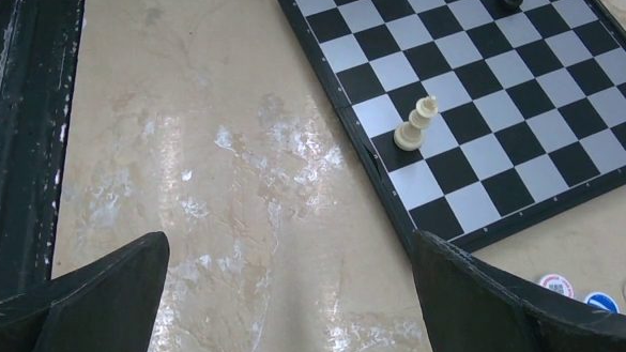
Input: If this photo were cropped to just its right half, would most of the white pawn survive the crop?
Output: yes
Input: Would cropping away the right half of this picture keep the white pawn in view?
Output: no
